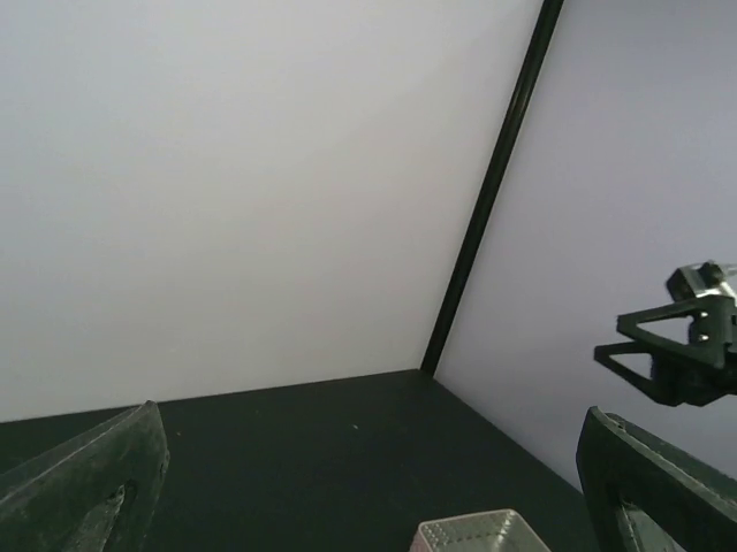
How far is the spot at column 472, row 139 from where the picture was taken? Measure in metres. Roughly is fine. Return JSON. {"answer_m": 0.96}
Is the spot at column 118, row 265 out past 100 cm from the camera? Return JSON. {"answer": false}
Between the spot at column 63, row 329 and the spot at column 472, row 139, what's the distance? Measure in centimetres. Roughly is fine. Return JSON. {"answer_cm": 82}
